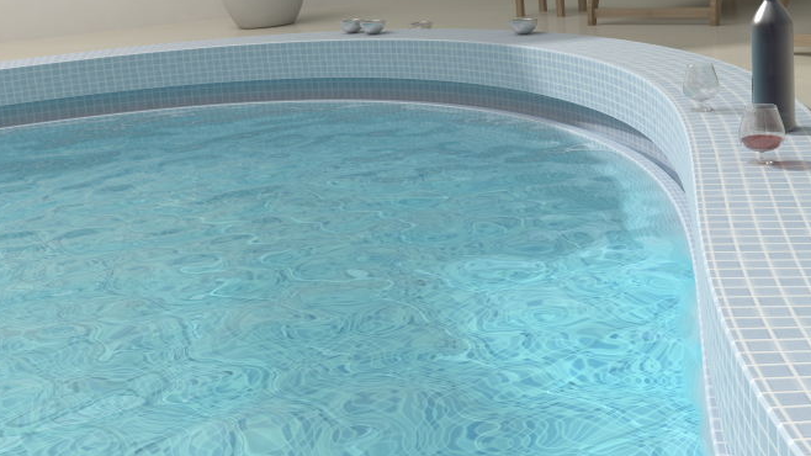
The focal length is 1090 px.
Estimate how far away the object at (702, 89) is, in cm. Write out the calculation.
Endpoints: (700, 62), (700, 111)
Physical size: about 14.4 cm
Size in pixels = 111 - 62 = 49 px
Distance = focal length * physical size / size in pixels = 1090 * 14.4 / 49 = 320.3 cm
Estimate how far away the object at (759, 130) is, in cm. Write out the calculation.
Endpoints: (762, 103), (762, 163)
Physical size: about 14.0 cm
Size in pixels = 163 - 103 = 60 px
Distance = focal length * physical size / size in pixels = 1090 * 14.0 / 60 = 254.3 cm
